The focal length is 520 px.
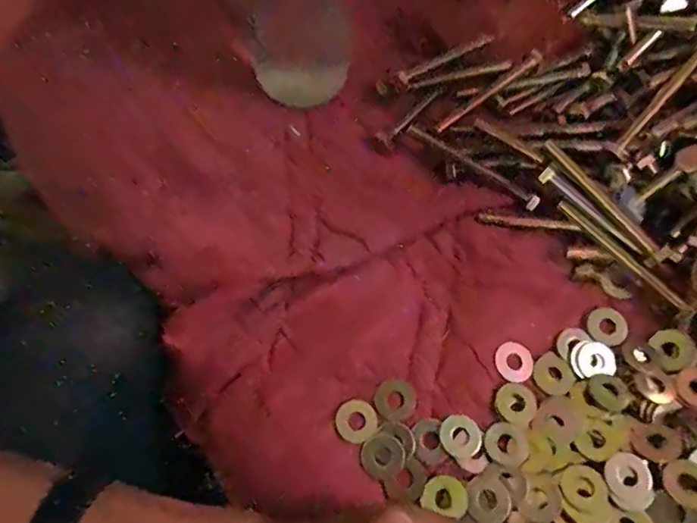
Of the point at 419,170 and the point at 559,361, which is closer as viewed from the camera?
the point at 559,361

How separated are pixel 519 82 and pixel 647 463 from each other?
273 millimetres

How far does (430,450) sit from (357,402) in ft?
0.165

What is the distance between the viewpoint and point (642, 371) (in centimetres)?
31.9

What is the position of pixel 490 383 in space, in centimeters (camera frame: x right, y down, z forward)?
(8.7, 7.5, 31.6)

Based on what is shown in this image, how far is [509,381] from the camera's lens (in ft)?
1.040

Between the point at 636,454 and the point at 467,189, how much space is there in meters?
0.194

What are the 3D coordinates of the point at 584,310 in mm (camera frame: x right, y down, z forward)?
(154, 32, 337)

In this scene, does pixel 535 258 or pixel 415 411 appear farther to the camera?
pixel 535 258

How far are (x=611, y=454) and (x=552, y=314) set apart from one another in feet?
0.288

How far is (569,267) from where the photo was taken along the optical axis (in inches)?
13.70

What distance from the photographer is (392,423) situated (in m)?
0.307

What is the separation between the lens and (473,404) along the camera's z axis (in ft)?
1.020

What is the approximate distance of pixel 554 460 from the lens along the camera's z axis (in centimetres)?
29.4

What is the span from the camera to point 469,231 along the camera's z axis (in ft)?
1.177

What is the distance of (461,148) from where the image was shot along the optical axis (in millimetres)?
376

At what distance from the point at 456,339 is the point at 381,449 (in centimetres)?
8.2

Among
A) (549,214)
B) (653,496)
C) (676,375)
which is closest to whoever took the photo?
(653,496)

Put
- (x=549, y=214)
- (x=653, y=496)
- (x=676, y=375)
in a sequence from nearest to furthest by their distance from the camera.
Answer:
1. (x=653, y=496)
2. (x=676, y=375)
3. (x=549, y=214)

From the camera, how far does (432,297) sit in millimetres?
336

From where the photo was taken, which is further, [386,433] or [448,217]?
[448,217]

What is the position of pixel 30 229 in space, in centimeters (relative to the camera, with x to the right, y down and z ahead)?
(-28.3, -2.9, 45.9)
